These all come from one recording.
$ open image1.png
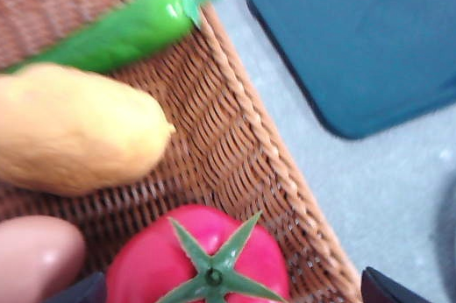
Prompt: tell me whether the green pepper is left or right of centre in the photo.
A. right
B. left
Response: B

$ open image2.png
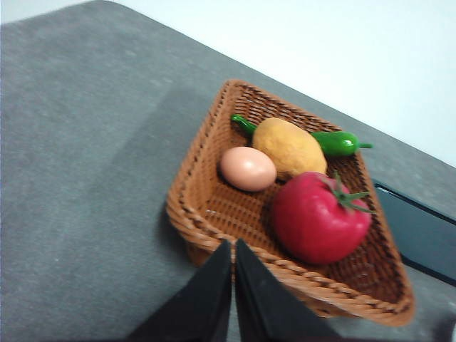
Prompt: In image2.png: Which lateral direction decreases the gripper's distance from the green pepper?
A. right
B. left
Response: A

